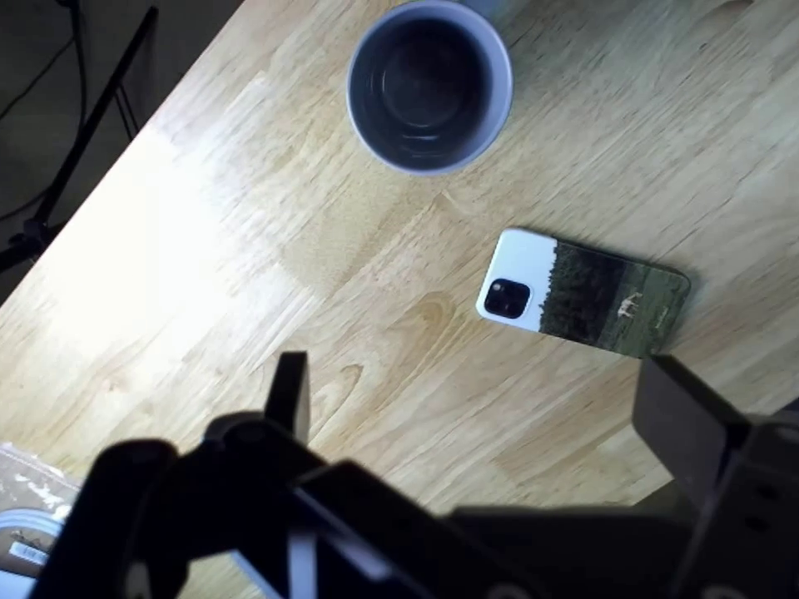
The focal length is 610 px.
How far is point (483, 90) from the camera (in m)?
0.36
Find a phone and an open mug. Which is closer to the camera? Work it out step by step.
Phone: at (583, 293), depth ~ 46.6 cm
Open mug: at (429, 91), depth ~ 42.2 cm
Depths: 42.2 < 46.6
Closer to the camera: open mug
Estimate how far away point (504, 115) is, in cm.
30.8
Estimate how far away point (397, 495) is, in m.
0.09
